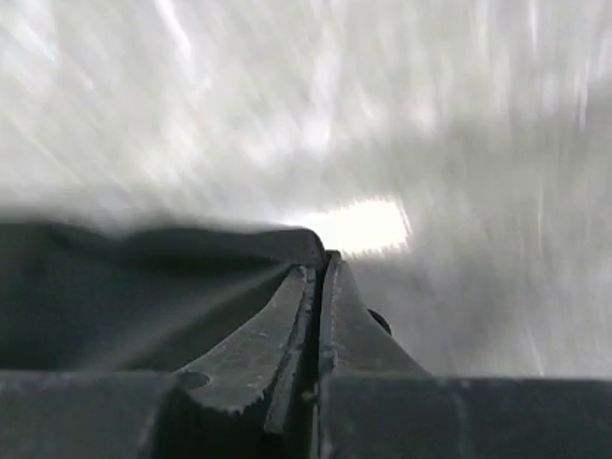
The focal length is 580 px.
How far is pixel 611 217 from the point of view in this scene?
0.294 metres

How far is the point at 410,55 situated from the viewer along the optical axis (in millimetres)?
340

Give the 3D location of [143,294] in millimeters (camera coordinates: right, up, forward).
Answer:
(-107, -43, 393)

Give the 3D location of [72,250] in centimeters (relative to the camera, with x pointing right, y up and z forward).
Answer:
(-16.2, -1.4, 41.7)

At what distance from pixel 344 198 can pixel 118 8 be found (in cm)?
22.7

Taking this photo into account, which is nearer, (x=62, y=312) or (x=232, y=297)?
(x=232, y=297)

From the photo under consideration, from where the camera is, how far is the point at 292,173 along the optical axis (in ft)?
1.195

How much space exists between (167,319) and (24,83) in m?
0.225

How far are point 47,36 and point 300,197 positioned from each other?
0.814 feet

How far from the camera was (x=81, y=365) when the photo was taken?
0.391 m

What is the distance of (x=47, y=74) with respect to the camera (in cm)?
44.6

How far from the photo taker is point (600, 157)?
29.7cm

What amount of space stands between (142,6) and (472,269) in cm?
29.5

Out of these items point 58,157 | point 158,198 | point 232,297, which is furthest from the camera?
point 58,157

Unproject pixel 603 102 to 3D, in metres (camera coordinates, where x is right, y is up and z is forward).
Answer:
(0.160, 0.068, 0.298)

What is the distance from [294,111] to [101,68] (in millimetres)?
160

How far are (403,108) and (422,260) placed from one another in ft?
0.297

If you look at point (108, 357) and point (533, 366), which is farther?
point (108, 357)

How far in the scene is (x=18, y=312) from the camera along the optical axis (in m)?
0.409

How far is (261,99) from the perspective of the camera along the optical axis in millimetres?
376

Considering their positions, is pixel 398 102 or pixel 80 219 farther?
pixel 80 219

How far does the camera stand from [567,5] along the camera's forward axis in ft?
1.009

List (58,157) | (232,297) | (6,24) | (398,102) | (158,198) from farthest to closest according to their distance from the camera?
(6,24) > (58,157) > (158,198) > (232,297) > (398,102)
